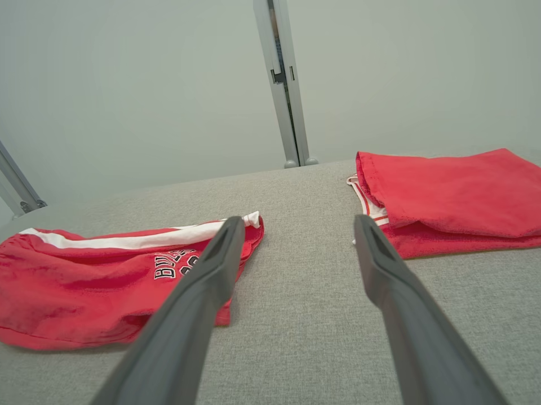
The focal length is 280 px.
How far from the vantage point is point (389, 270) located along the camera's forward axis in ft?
0.26

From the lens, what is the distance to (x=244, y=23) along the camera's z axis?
70.2 centimetres

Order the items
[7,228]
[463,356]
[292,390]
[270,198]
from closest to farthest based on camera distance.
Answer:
[463,356] → [292,390] → [270,198] → [7,228]

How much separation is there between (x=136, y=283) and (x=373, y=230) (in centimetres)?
26.2

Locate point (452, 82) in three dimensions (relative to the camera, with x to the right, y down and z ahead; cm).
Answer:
(47.5, -31.4, 69.1)

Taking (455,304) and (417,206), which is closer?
(455,304)

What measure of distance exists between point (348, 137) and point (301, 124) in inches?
5.62

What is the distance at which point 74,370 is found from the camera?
9.69 inches

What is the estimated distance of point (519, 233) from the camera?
0.760 feet

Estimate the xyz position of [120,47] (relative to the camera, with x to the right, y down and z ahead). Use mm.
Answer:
(-410, -427, 775)

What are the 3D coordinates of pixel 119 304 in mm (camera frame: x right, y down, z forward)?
(-141, 95, 268)

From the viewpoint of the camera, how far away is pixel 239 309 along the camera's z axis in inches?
9.97

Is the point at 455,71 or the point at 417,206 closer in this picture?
the point at 417,206

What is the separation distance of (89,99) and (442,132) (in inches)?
41.42

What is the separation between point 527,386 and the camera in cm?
15.7

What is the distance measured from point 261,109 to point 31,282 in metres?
0.66

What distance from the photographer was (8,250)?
308 mm

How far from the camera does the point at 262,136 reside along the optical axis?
851 millimetres

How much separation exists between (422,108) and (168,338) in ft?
2.80

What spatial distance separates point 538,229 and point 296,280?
0.22 meters

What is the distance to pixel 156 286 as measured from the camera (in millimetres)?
265

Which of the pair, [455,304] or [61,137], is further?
[61,137]

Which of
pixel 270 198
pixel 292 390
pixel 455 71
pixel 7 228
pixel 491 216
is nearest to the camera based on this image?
pixel 292 390
